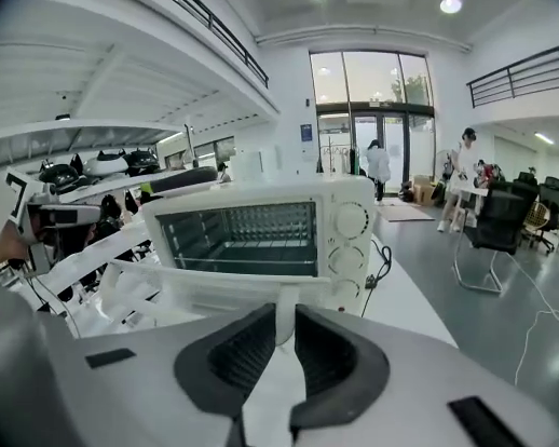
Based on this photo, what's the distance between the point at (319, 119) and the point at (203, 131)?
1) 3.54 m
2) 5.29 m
1
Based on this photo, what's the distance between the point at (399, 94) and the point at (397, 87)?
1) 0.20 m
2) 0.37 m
1
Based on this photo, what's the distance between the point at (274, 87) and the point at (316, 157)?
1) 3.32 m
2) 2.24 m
2
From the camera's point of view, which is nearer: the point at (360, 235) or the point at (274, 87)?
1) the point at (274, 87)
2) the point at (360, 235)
2
